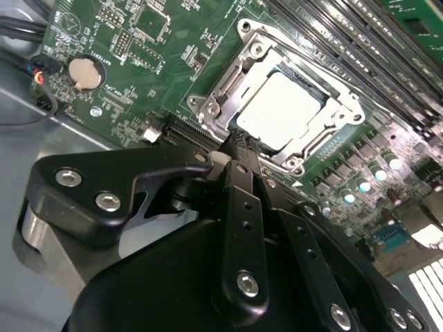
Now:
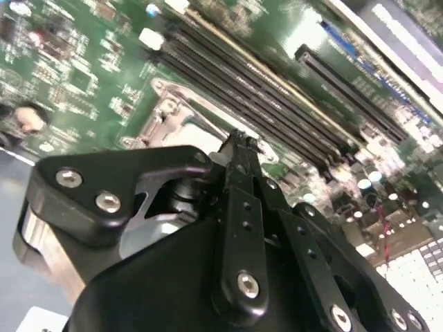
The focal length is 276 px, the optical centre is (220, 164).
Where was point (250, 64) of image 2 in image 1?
out of view
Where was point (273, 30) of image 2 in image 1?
out of view
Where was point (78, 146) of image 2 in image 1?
[133, 110]
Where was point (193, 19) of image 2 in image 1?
out of view
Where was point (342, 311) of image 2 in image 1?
on the gripper
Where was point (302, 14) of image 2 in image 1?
out of view
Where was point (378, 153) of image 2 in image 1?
out of view
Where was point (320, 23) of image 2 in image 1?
out of view
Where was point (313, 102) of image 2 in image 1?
[419, 44]
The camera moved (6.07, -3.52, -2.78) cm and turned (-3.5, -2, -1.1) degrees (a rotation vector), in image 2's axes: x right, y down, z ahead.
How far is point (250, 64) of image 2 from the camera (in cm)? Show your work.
In image 1: out of view, so can't triangulate
Depth ≈ 16.2 cm
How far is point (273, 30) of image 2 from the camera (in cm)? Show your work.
In image 1: out of view, so can't triangulate
Depth ≈ 15.1 cm
